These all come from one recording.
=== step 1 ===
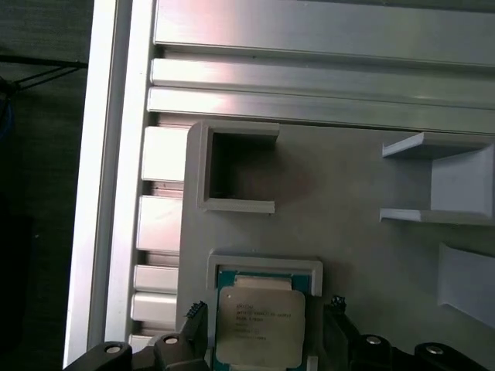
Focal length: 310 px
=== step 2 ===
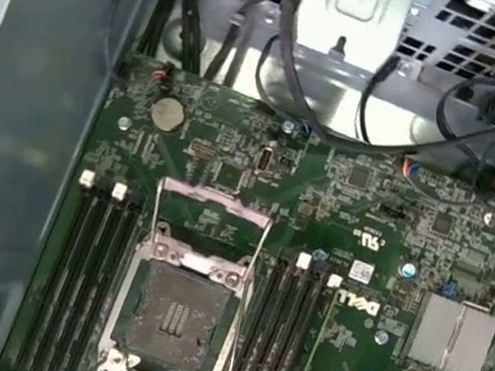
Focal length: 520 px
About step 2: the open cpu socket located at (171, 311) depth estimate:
31 centimetres
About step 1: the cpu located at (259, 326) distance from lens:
15 centimetres
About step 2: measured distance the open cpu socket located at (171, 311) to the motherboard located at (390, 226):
14 centimetres
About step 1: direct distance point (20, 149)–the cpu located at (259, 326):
120 centimetres
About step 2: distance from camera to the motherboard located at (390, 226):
32 centimetres
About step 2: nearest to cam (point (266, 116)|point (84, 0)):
Point (84, 0)
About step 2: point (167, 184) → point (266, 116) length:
9 centimetres
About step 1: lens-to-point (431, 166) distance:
17 centimetres
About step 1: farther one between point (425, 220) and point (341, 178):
Point (341, 178)
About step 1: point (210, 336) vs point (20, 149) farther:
Point (20, 149)
